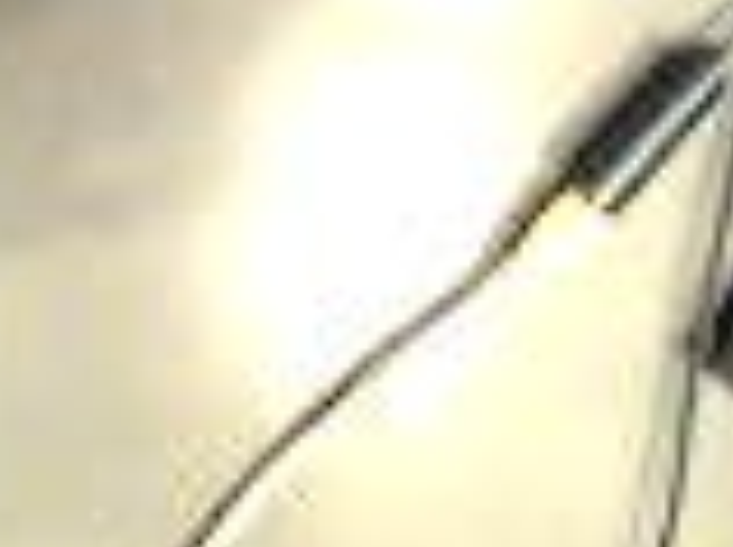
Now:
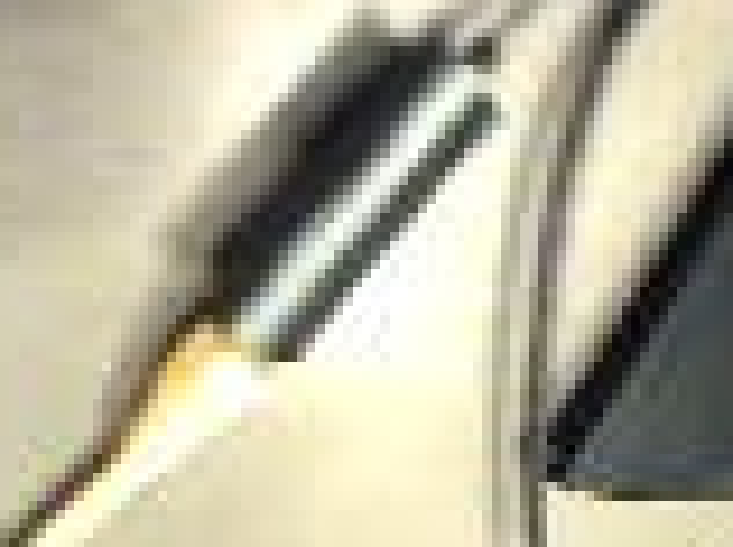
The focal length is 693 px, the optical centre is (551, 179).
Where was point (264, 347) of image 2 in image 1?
[610, 202]
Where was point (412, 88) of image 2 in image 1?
[696, 66]
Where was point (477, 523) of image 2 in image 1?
[650, 398]
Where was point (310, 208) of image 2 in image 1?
[644, 124]
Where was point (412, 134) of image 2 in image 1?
[697, 90]
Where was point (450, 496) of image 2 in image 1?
[641, 367]
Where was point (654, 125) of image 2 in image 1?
out of view
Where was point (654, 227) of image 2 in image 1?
out of view
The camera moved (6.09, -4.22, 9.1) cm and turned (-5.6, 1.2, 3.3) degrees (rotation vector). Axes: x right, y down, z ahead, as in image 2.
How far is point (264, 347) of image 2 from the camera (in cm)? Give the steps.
Same point in image 1: (610, 202)
Lens distortion: too large to triangulate
Estimated depth ≈ 11.0 cm
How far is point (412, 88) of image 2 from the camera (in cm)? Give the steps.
Same point in image 1: (696, 66)
Lens distortion: small
With the camera's turn undone = (696, 66) rotated by (5.6, -1.2, -3.3) degrees = (675, -12)
Disparity in x = 675 − 412 = 263 px
Pixels from centre = 675 − 551 = 124 px
Depth = (focal length × move right − pixels from centre × move ahead) / disparity = (693 × 6.09 − 124 × 9.1) / 263 = (4220.37 − 1128.4) / 263 = 3091.97 / 263 = 11.8 cm
